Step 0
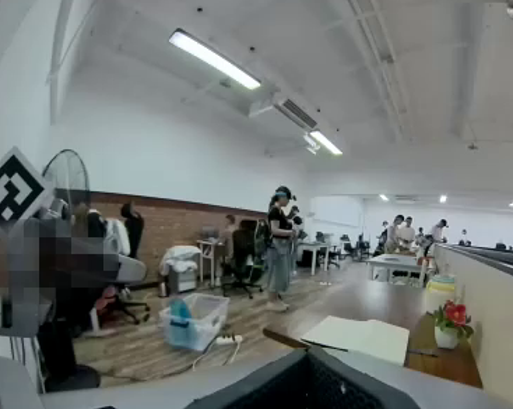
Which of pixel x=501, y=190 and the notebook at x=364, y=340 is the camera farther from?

Pixel x=501, y=190.

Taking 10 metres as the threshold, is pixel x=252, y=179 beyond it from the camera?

No.

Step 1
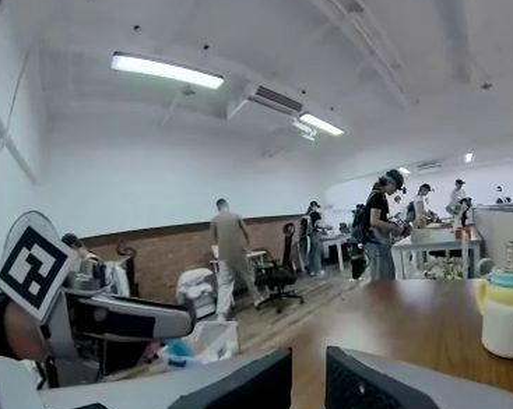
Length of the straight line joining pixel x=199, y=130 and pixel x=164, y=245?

2.1 metres.

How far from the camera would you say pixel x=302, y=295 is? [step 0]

3.1 metres.

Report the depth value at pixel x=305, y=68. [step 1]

3.0 metres.

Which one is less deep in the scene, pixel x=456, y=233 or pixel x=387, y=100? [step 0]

Pixel x=387, y=100.

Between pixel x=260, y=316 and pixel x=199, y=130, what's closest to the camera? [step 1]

Pixel x=260, y=316.

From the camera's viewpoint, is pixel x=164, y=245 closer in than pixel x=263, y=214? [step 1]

Yes.

